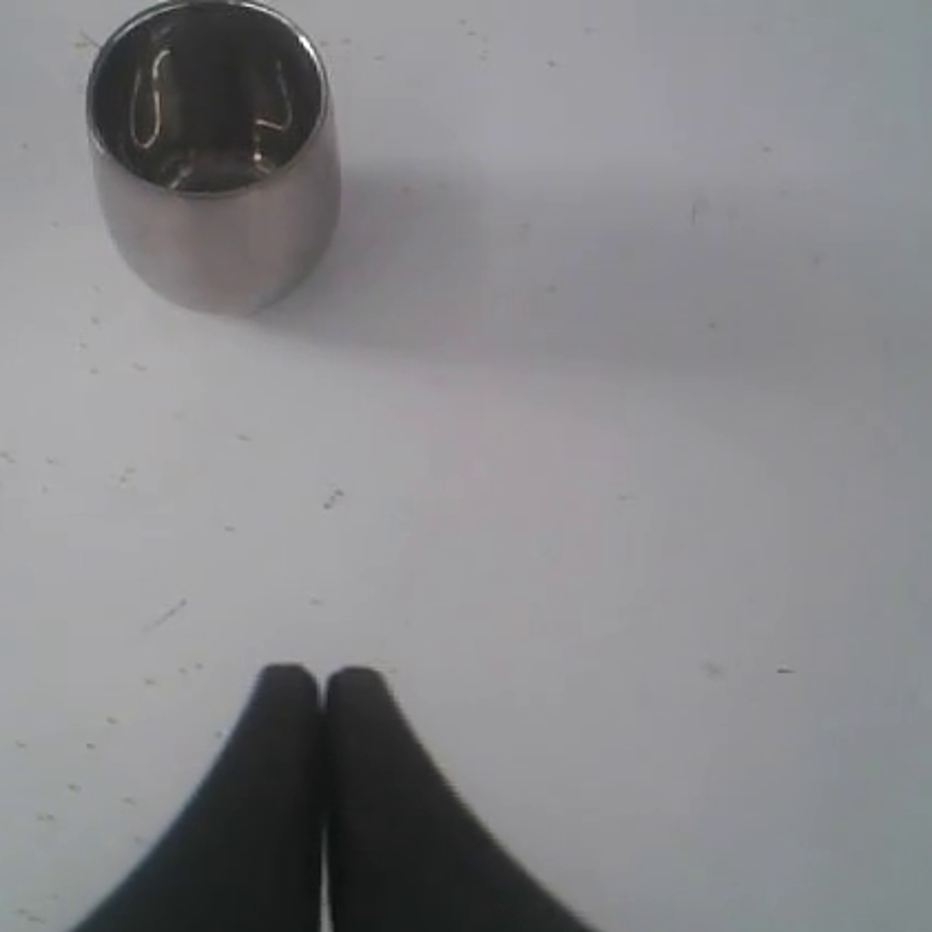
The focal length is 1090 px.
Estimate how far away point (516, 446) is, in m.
0.354
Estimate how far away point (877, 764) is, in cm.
31.9
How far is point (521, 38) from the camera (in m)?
0.413
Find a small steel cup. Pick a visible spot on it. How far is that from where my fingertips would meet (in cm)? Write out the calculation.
Where the fingertips would meet: pixel (308, 777), depth: about 12.0 cm
Small steel cup: pixel (211, 94), depth: about 34.4 cm
Forward = object depth - fingertip depth = 34.4 - 12.0 = 22.4 cm
Right of the fingertips: about -3.2 cm
Down from the fingertips: about -15.5 cm
Distance = sqrt(forward^2 + right^2 + down^2) = sqrt(22.4^2 + (-3.2)^2 + (-15.5)^2) = 27.4 cm
